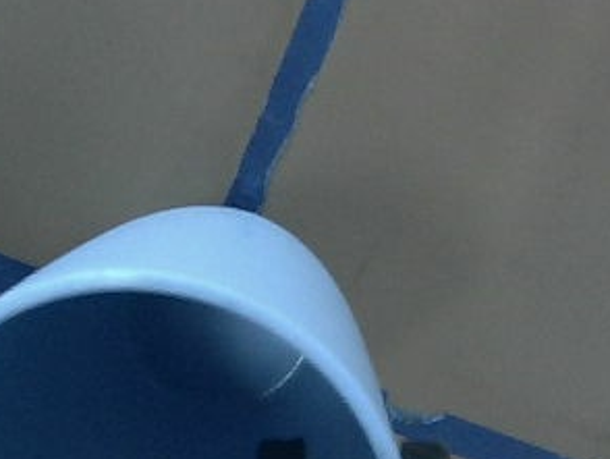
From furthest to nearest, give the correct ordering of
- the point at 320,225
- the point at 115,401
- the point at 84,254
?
the point at 320,225, the point at 115,401, the point at 84,254

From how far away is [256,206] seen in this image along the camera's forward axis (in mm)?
245

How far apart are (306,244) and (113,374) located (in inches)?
2.28

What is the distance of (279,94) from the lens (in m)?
0.242

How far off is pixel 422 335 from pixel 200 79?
89mm

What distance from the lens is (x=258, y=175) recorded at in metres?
0.244

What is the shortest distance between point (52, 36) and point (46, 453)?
9.9cm

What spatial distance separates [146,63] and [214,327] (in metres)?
0.068

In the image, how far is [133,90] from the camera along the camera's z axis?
23.6 centimetres

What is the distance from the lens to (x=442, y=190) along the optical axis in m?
0.252

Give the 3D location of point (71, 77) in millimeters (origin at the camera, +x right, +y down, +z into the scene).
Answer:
(-58, -37, 234)

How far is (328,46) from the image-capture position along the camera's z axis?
0.242 m

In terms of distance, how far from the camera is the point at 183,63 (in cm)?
23.7

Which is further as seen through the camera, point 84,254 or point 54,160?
point 54,160

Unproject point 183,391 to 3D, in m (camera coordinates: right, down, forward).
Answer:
(-0.031, 0.041, 0.246)

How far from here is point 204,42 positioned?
0.778 ft

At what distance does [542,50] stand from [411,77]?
36 millimetres

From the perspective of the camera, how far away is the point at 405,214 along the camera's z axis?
0.252 metres

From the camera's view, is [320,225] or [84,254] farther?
[320,225]

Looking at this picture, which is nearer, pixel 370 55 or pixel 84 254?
pixel 84 254

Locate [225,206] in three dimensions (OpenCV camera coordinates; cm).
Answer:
(-2.0, -0.6, 24.4)

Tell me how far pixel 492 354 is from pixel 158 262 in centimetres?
13.8

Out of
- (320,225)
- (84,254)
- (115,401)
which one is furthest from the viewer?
(320,225)
